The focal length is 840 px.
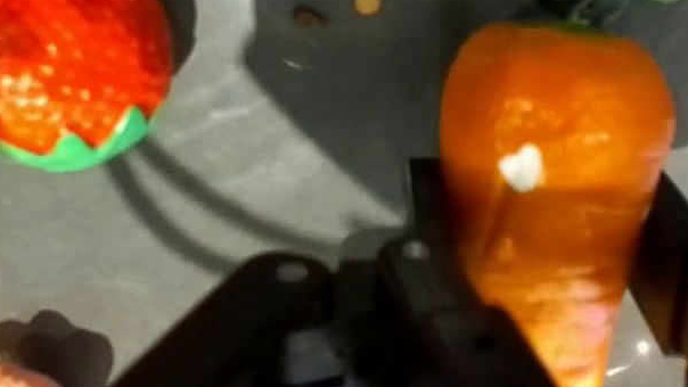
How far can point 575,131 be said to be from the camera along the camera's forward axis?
13.2 cm

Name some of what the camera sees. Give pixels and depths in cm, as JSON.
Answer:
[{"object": "red strawberry", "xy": [43, 26], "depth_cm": 14.4}, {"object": "orange carrot", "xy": [556, 107], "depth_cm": 13.2}]

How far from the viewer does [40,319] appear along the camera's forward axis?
0.227m

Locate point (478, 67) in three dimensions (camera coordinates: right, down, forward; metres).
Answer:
(0.023, -0.022, 0.142)

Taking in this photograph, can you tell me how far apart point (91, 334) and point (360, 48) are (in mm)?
109

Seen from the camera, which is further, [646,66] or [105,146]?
[105,146]

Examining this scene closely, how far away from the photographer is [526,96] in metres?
0.134

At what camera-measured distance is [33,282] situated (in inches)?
8.73

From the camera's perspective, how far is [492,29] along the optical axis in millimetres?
148

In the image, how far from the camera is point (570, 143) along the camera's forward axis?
133 millimetres

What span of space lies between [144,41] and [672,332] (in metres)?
0.108

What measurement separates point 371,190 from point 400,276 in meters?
0.082

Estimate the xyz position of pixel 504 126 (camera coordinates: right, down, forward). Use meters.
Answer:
(0.026, -0.011, 0.135)

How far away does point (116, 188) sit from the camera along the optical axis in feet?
0.675

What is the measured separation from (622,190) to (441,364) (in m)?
0.058

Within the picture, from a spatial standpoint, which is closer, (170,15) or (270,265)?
(270,265)

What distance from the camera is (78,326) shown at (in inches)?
8.97

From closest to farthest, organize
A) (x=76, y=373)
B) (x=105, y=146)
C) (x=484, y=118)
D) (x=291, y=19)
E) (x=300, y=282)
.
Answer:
(x=300, y=282) → (x=484, y=118) → (x=105, y=146) → (x=291, y=19) → (x=76, y=373)
